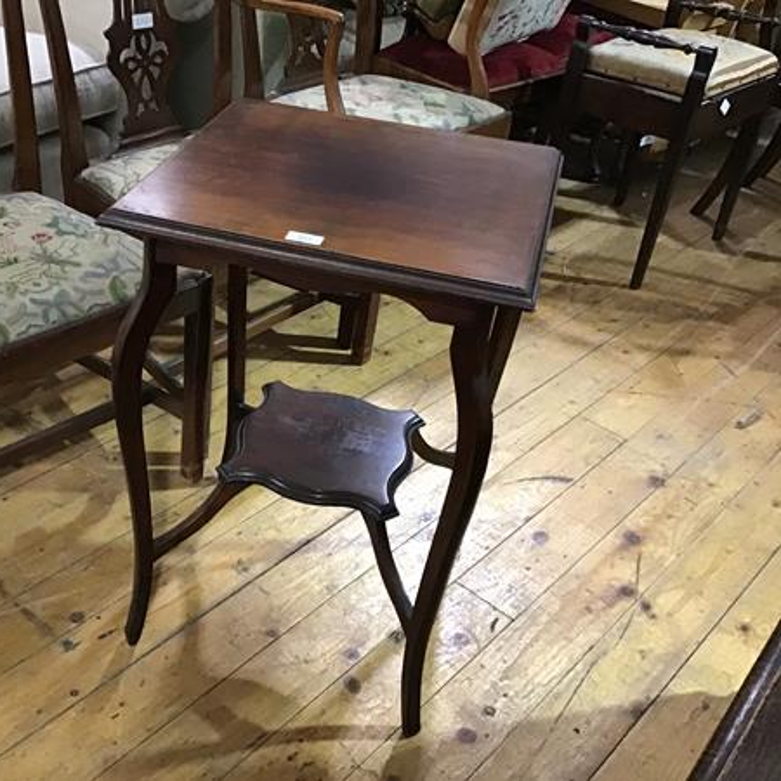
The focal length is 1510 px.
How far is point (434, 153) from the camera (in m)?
2.009
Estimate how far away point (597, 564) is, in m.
2.448
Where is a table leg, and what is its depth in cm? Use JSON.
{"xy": [453, 505], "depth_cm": 189.3}
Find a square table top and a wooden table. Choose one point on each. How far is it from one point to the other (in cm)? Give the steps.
Square table top: at (356, 202), depth: about 186.8 cm
Wooden table: at (341, 242), depth: about 177.5 cm
Gap across the image: about 6.4 cm
Depth gap = 186.8 - 177.5 = 9.3 cm
Straight-line distance = sqrt(gap across the image^2 + depth gap^2) = sqrt(6.4^2 + 9.3^2) = 11.3 cm
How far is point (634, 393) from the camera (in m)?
2.933
